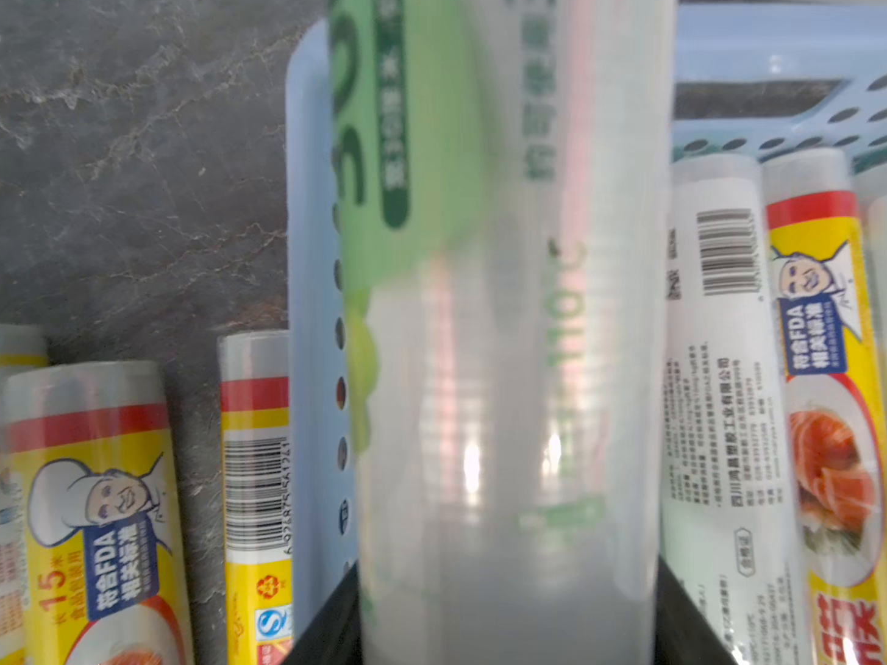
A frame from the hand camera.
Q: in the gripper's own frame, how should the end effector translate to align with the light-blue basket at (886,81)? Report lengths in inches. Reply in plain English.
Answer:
4.4 inches right and 3.8 inches up.
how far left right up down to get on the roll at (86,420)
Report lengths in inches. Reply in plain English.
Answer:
Jog 5.5 inches left and 0.1 inches up.
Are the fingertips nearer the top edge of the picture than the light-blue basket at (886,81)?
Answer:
No.
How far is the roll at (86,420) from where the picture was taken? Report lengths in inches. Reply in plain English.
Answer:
Depth: 5.3 inches.
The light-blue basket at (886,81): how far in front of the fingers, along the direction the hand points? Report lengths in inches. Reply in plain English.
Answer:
2.9 inches more.
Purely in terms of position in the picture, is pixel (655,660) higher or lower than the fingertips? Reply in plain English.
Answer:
Pixel (655,660) is lower in the picture.
